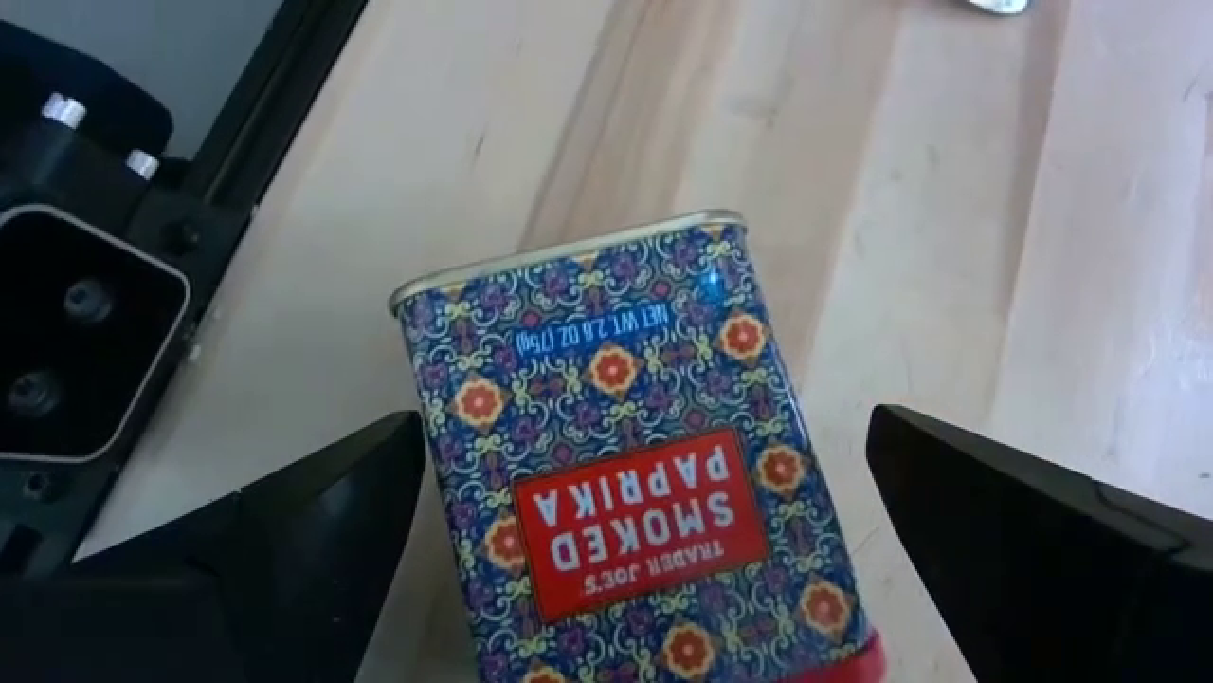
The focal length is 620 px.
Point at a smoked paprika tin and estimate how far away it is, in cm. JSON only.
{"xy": [654, 562], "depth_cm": 9.7}
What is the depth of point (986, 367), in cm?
15.3
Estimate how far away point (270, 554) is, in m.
0.065
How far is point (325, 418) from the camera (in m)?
0.144
